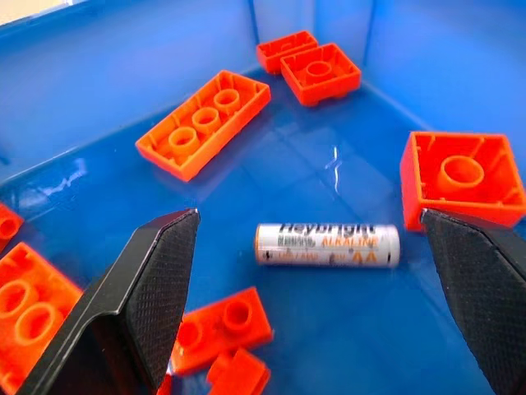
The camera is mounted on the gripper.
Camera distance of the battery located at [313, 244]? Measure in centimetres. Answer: It's 11.7 cm away.
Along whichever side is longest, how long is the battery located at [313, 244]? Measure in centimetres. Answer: Maybe 5.2 cm.
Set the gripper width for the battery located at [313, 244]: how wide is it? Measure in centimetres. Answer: roughly 1.5 cm
